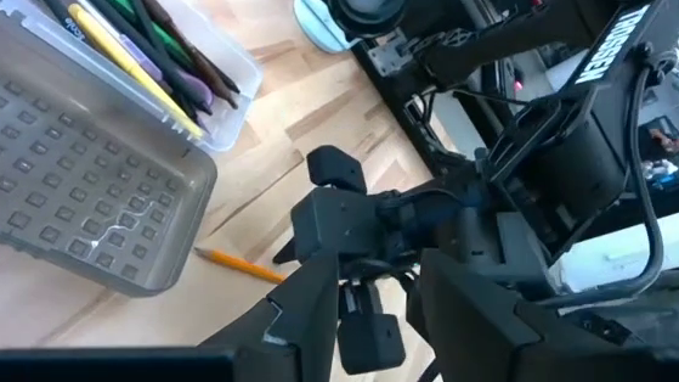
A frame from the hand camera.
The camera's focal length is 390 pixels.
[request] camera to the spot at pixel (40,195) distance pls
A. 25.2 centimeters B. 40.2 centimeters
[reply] A
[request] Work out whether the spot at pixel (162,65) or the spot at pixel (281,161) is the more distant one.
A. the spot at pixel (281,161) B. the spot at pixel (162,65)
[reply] A
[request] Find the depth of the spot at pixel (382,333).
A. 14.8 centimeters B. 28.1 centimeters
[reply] B
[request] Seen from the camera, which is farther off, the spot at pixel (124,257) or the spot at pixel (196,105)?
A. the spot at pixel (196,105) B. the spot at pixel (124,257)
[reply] A
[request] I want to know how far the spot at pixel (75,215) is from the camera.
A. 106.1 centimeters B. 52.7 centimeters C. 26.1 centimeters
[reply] C
